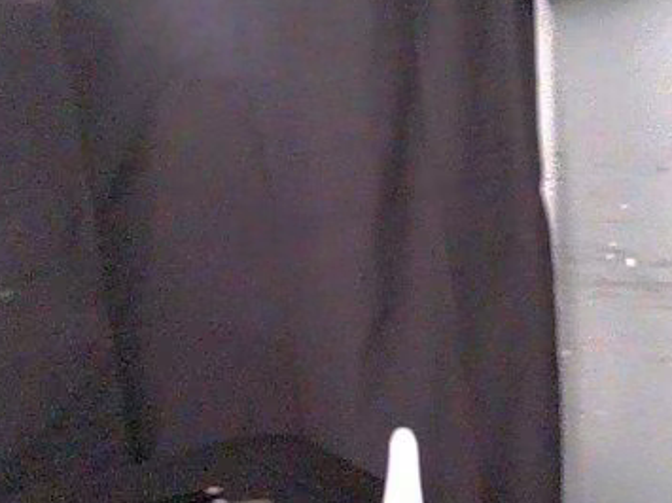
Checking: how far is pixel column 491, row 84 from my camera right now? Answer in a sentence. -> The z-distance from the camera to pixel column 491, row 84 is 84.7 cm.
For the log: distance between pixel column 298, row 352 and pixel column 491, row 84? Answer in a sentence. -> The direct distance between pixel column 298, row 352 and pixel column 491, row 84 works out to 37.7 cm.
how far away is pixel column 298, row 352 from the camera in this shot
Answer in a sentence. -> The picture puts pixel column 298, row 352 at a depth of 86.6 cm.
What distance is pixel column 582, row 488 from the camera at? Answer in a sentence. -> Pixel column 582, row 488 appears at a camera distance of 88.5 cm.
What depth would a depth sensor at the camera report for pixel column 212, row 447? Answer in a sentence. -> From where the picture was taken, pixel column 212, row 447 is about 83.0 cm away.
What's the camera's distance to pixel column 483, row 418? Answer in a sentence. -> Looking through the camera, pixel column 483, row 418 is about 88.4 cm away.
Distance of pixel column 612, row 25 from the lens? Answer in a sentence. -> The camera depth at pixel column 612, row 25 is 79.0 cm.
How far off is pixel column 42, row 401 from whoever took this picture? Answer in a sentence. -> The distance from the camera to pixel column 42, row 401 is 74.4 cm.
